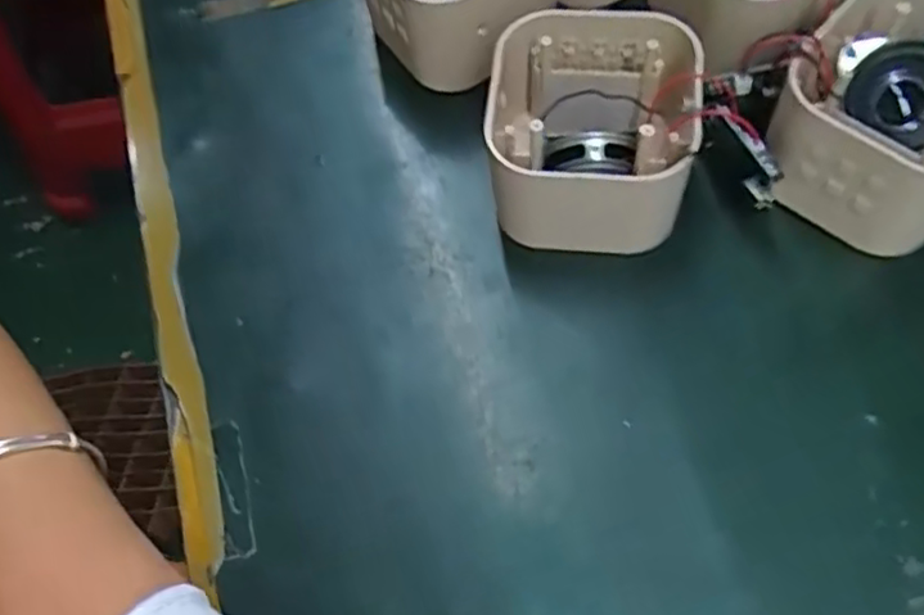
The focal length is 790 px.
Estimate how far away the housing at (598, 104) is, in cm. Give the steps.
Edges: (592, 10), (592, 253)
Physical span ≈ 11.2 cm
Span in pixels = 253 − 10 = 243 px
Distance from the camera = focal length × physical span / span in pixels = 790 × 11.2 / 243 = 36.4 cm
